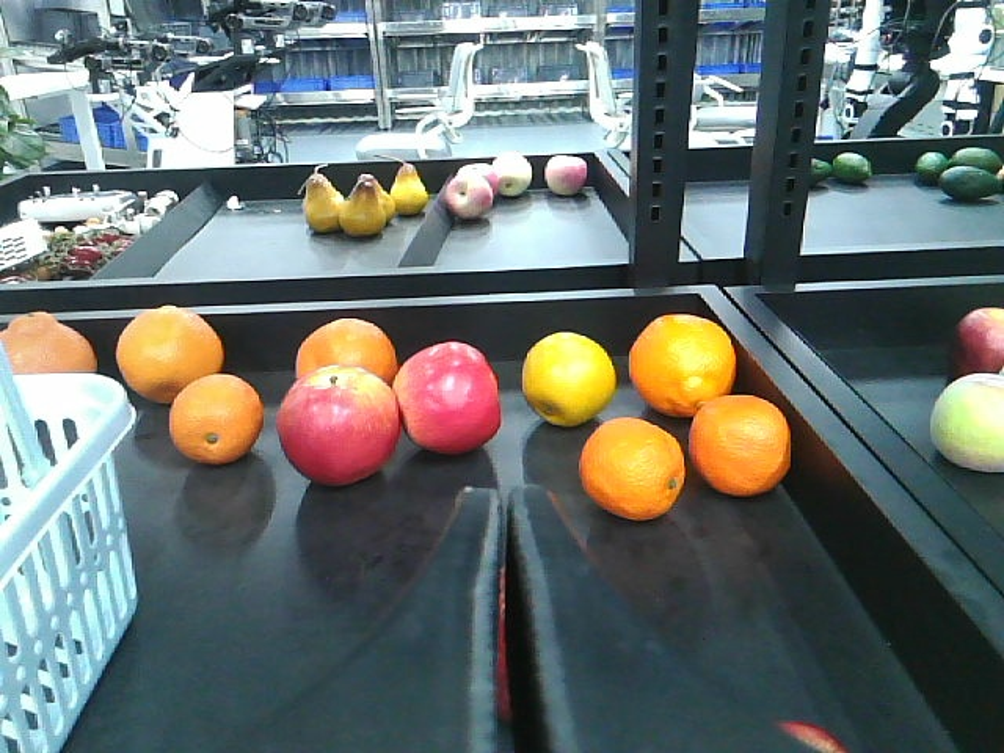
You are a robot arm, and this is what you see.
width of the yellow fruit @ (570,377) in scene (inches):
3.2
